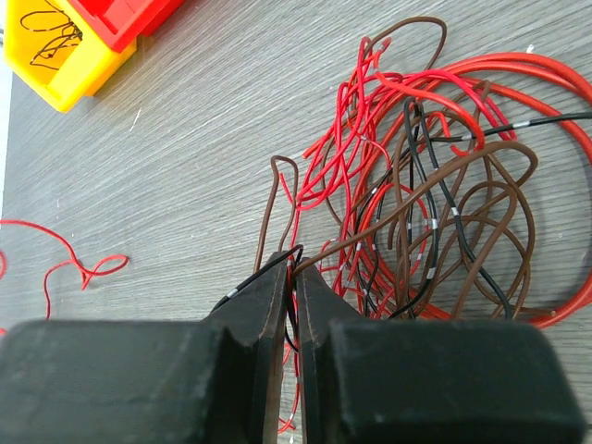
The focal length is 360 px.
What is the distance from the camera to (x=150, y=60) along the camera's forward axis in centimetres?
32.6

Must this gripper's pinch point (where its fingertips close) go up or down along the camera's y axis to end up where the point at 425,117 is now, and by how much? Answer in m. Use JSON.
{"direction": "up", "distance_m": 0.061}

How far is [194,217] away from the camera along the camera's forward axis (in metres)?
0.259

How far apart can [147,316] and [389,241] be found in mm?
214

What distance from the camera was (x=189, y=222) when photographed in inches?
10.35

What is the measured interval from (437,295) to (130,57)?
0.355 metres

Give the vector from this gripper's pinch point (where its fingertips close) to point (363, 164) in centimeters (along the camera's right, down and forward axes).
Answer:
(3.4, -4.5, 1.9)

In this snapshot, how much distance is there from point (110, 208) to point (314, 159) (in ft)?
0.799

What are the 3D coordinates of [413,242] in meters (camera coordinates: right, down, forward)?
(0.049, 0.009, 0.153)

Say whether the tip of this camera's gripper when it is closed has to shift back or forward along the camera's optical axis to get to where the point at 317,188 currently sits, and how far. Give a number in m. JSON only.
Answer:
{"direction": "forward", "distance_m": 0.044}

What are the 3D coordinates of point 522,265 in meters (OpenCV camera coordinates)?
(0.081, 0.016, 0.130)

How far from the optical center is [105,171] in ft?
1.173

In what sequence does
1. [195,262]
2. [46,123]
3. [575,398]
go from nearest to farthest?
[575,398] → [195,262] → [46,123]

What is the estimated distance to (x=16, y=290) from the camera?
19.45 inches

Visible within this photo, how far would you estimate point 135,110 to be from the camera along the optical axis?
1.091ft

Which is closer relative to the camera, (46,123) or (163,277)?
(163,277)

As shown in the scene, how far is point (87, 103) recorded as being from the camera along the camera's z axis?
0.406 m

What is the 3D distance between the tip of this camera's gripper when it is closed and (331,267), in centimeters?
4.0

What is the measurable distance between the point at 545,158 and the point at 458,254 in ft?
0.154

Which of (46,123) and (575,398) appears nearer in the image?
(575,398)

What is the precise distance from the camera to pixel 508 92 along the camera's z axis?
13.9 centimetres

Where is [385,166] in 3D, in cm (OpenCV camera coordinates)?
(4.0, -2.5, 16.6)

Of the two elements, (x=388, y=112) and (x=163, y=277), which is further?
(x=163, y=277)

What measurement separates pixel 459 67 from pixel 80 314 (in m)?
0.389

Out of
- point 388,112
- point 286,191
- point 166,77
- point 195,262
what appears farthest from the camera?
point 166,77

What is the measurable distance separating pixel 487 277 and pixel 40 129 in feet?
1.930

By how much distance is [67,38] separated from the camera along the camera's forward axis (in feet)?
1.250
